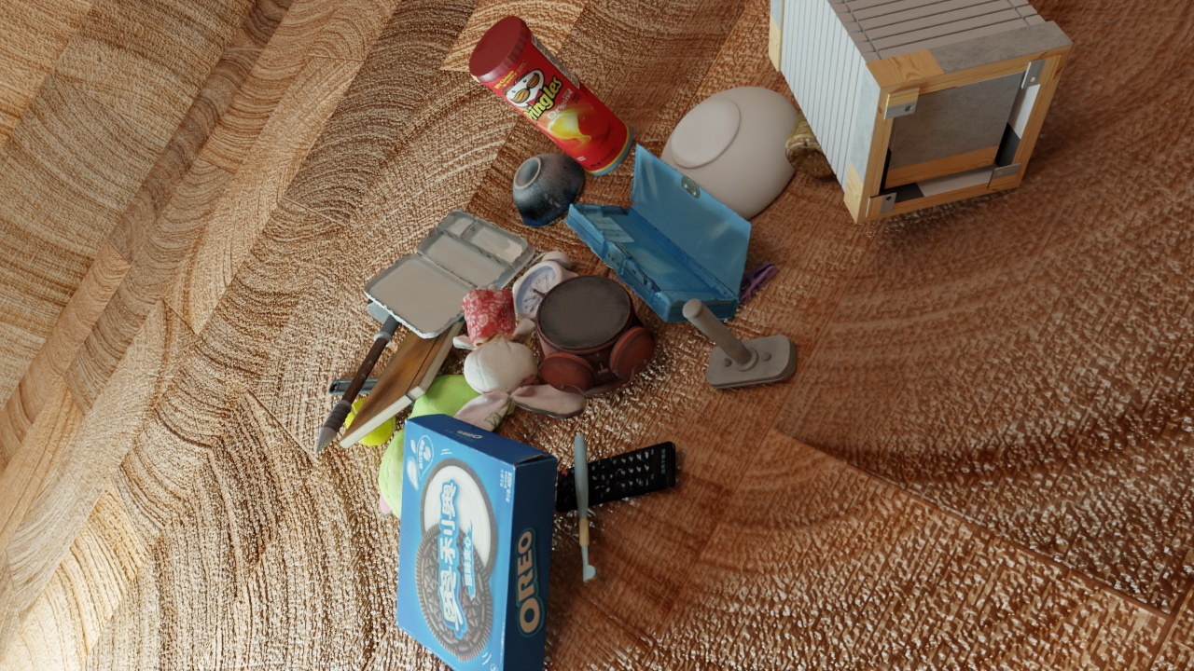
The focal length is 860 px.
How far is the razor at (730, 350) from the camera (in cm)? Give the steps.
Opposite edges: (682, 314), (797, 362)
Physical size across the line of sight: about 11.4 cm
Size in pixels = sqrt((797 - 682)^2 + (362 - 314)^2) = 125 px
Distance = focal length * physical size / size in pixels = 860 * 11.4 / 125 = 78.4 cm
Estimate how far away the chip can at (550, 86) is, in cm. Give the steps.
Opposite edges: (483, 34), (616, 166)
Physical size across the line of sight: about 23.1 cm
Size in pixels = sqrt((616 - 483)^2 + (166 - 34)^2) = 187 px
Distance = focal length * physical size / size in pixels = 860 * 23.1 / 187 = 106.2 cm
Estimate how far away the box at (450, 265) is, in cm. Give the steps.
Opposite edges: (379, 321), (493, 223)
Physical size across the line of sight: about 19.7 cm
Size in pixels = sqrt((493 - 379)^2 + (321 - 223)^2) = 150 px
Distance = focal length * physical size / size in pixels = 860 * 19.7 / 150 = 112.9 cm
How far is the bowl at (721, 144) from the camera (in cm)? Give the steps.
Opposite edges: (690, 109), (789, 181)
Physical size across the line of sight: about 13.4 cm
Size in pixels = sqrt((789 - 690)^2 + (181 - 109)^2) = 122 px
Distance = focal length * physical size / size in pixels = 860 * 13.4 / 122 = 94.5 cm
